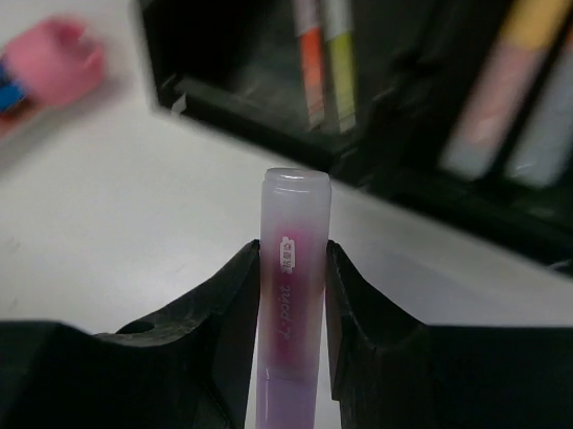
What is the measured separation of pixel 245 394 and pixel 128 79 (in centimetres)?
21.5

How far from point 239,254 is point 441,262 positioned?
150 mm

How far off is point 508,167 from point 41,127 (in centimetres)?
28.5

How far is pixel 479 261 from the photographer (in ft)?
0.766

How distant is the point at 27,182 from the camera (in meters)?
0.272

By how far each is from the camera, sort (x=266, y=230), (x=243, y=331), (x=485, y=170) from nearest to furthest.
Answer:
(x=243, y=331), (x=266, y=230), (x=485, y=170)

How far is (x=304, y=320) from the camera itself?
0.456 ft

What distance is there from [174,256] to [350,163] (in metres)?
0.130

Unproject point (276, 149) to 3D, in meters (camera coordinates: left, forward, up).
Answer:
(0.005, 0.216, 0.034)

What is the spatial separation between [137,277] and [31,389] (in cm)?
24.6

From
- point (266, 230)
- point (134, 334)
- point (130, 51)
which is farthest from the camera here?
point (130, 51)

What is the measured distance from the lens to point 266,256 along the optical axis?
0.137 metres

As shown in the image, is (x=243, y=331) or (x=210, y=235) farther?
(x=210, y=235)

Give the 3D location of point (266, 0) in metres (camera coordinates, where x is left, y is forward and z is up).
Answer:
(0.012, 0.236, 0.126)

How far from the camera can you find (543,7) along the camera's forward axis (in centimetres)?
19.6

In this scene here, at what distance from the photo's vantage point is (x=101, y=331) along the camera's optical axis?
0.273 metres

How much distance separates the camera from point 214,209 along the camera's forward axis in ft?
0.837

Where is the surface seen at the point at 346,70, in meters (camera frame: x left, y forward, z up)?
(-0.034, 0.228, 0.082)

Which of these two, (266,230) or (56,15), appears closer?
(266,230)

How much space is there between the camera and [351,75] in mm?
229

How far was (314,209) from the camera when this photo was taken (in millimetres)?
131

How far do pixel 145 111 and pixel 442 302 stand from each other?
0.215 m

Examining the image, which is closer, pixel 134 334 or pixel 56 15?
pixel 134 334
